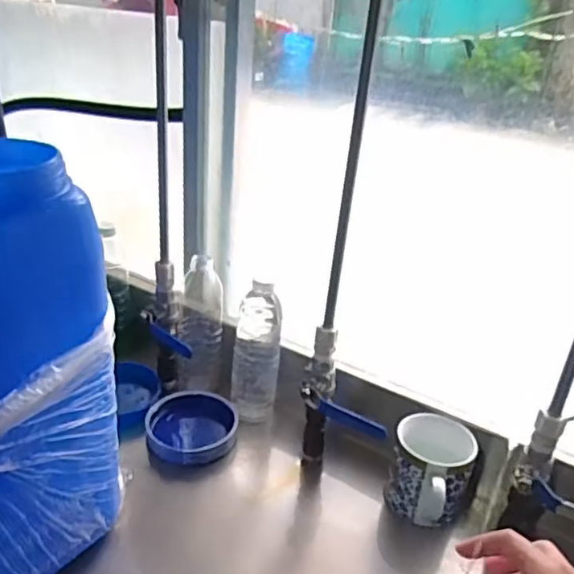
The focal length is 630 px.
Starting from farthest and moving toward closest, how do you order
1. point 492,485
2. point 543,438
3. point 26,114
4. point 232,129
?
point 26,114
point 232,129
point 492,485
point 543,438

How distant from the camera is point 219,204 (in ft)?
3.16

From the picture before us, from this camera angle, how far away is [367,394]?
86.5 cm

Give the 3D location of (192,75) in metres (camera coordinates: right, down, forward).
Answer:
(-0.133, -0.296, 0.882)

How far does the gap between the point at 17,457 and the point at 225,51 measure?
610 millimetres

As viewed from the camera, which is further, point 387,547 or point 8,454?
point 387,547

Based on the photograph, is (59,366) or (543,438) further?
(543,438)

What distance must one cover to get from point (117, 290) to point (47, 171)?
45.7 cm

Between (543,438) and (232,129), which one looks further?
(232,129)

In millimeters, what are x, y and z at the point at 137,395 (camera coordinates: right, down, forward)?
(-216, 156, 889)

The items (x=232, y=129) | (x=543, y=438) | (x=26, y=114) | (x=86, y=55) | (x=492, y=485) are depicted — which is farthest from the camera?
(x=26, y=114)

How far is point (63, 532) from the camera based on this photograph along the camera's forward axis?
586 mm

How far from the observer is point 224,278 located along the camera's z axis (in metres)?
0.99

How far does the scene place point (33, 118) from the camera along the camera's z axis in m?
1.15

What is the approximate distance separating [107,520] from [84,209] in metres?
0.34

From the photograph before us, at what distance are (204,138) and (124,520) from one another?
53.9cm

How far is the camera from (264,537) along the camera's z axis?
2.931 feet

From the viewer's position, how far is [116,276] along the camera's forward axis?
0.95 metres

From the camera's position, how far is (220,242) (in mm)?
978

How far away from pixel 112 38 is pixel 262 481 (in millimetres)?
732

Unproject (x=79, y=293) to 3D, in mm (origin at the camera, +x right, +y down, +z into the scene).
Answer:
(-176, 5, 523)

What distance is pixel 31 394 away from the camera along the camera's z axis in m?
0.47

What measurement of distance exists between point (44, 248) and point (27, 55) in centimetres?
76.4
